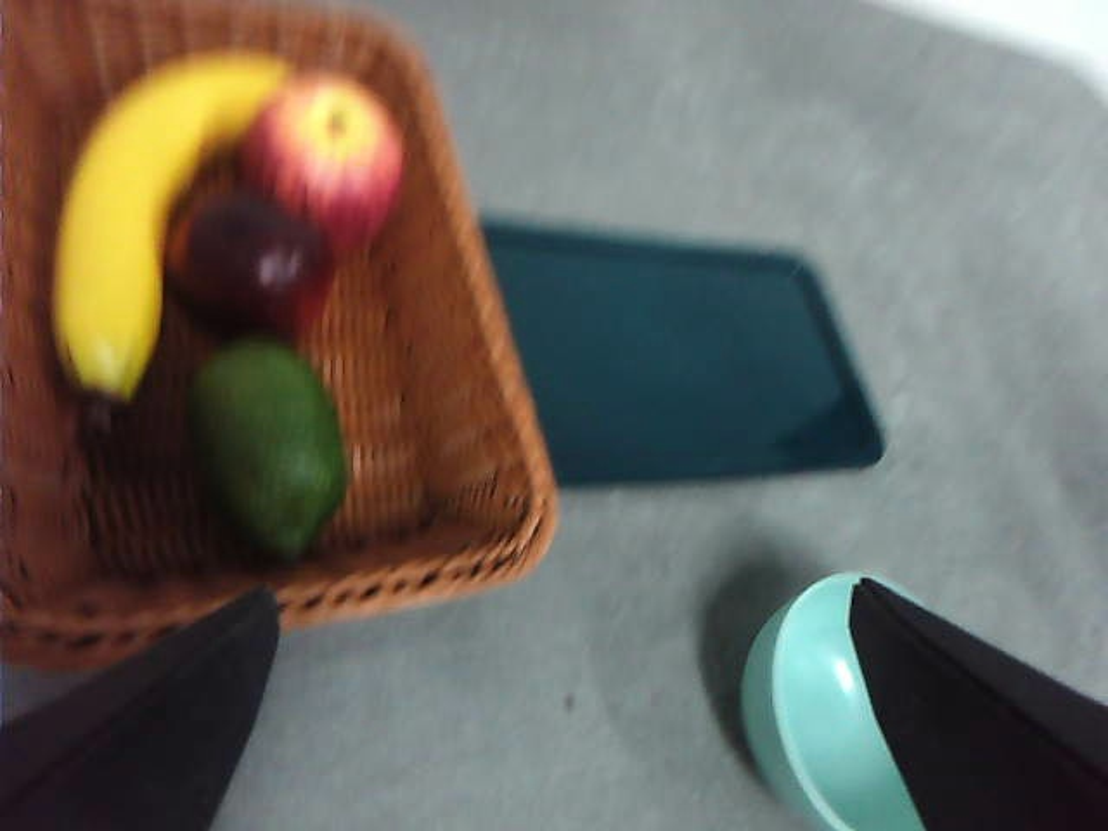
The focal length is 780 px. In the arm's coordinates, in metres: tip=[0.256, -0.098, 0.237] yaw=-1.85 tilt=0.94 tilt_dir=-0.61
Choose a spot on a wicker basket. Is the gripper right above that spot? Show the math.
Wicker basket: pixel (116, 554)
Spot straight below the gripper: (334, 758)
Gap right in the picture ≈ -0.089 m
Gap up in the picture ≈ 0.065 m
Picture right, in the arm's axes = (cos(yaw), sin(yaw)) = (cos(-1.85), sin(-1.85)) = (-0.276, -0.961)
Picture up, in the arm's axes = (-sin(yaw), cos(yaw)) = (0.961, -0.276)
Move = gap right · picture right + gap up · picture up = -0.089 · (-0.276, -0.961) + 0.065 · (0.961, -0.276) = (0.087, 0.068) m
Target = tip + move = (0.256, -0.098) + (0.087, 0.068) = (0.343, -0.030) m
Length of the move = √(0.087² + 0.068²) = 0.110 m
Lined up (within 0.02 m)? 0.110 ≥ 0.02, so no
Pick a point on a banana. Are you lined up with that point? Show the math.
Banana: pixel (198, 103)
Spot straight below the gripper: (334, 758)
Gap right in the picture ≈ -0.102 m
Gap up in the picture ≈ 0.246 m
Picture right, in the arm's axes = (cos(yaw), sin(yaw)) = (cos(-1.85), sin(-1.85)) = (-0.276, -0.961)
Picture up, in the arm's axes = (-sin(yaw), cos(yaw)) = (0.961, -0.276)
Move = gap right · picture right + gap up · picture up = -0.102 · (-0.276, -0.961) + 0.246 · (0.961, -0.276) = (0.265, 0.030) m
Target = tip + move = (0.256, -0.098) + (0.265, 0.030) = (0.521, -0.068) m
Length of the move = √(0.265² + 0.030²) = 0.267 m
Lined up (within 0.02 m)? 0.267 ≥ 0.02, so no
